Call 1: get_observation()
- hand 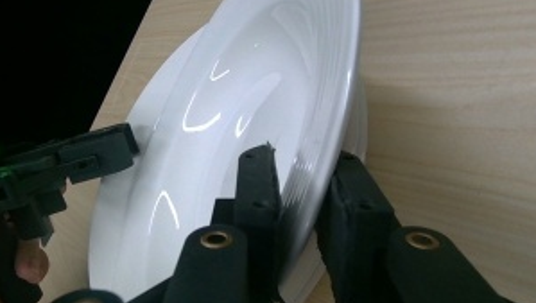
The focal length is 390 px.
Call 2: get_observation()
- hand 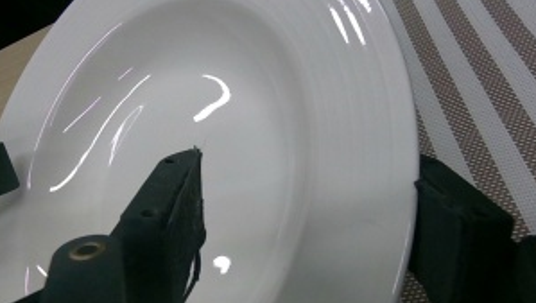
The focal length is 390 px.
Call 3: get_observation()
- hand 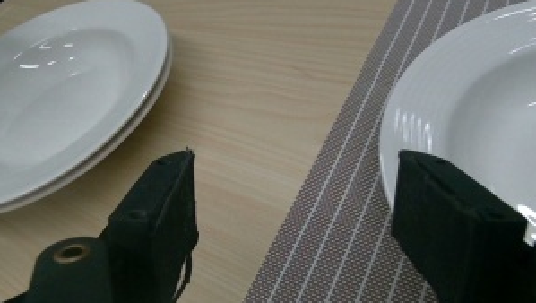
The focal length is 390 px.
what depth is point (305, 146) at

24.4 cm.

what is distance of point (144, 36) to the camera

29.2 cm.

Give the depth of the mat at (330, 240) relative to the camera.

20.2 cm.

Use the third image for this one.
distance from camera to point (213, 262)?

21.0 cm.

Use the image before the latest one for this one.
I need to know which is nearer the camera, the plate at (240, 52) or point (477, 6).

The plate at (240, 52).

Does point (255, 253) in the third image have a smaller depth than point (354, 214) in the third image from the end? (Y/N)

N.

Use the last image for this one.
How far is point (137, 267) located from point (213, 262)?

14.6 cm.

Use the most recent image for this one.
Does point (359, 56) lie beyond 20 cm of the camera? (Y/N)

Y.

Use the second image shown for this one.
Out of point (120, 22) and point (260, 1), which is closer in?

Point (260, 1).

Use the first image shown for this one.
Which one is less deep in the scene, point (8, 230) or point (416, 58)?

Point (416, 58).

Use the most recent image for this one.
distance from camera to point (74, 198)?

26.3 cm.

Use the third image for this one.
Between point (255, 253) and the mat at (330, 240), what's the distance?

4.0 cm.

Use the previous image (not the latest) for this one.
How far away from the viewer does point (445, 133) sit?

20.3 cm.

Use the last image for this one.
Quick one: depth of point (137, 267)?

7.0 cm.

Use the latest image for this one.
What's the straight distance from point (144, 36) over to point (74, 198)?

12.8 cm.

